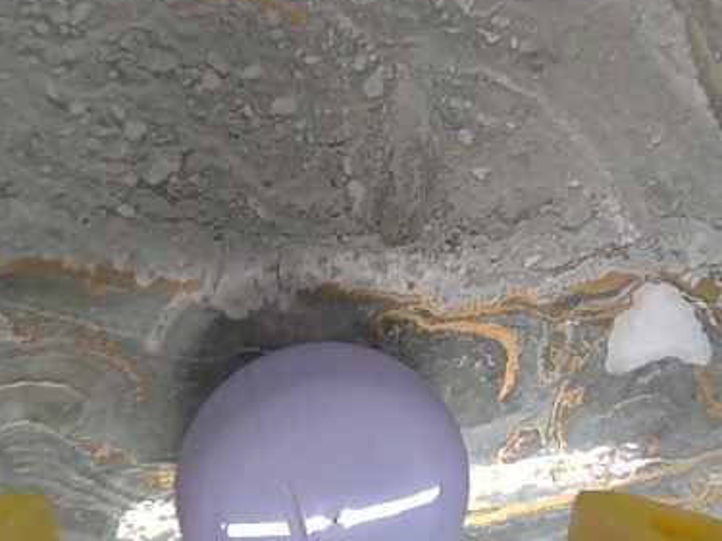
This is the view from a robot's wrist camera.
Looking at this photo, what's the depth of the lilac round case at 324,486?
about 11.9 cm
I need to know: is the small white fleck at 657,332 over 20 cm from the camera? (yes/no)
no
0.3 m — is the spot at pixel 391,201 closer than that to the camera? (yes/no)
yes
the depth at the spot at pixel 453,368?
about 14.5 cm
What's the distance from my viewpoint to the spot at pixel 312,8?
about 12.4 cm
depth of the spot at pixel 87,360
about 12.9 cm
